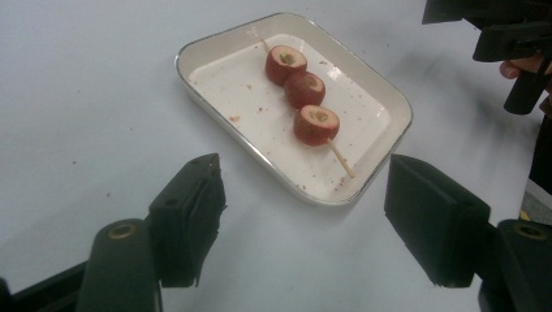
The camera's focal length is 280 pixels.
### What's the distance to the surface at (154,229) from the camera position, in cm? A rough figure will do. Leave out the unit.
7

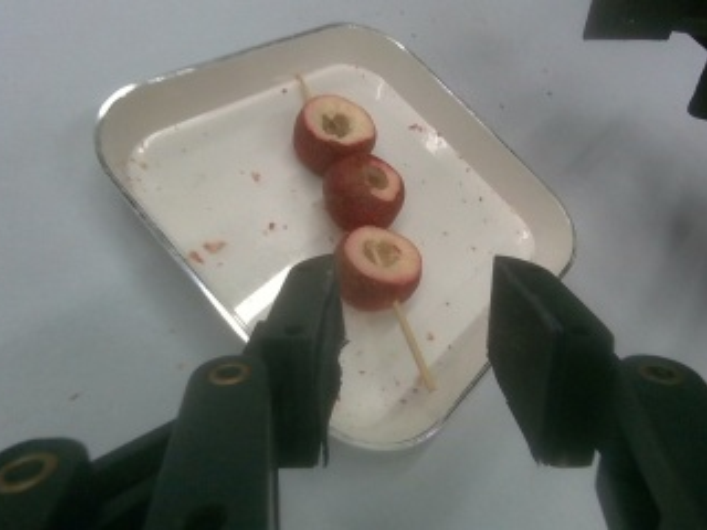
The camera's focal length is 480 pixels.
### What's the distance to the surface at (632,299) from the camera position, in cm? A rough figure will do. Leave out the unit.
23

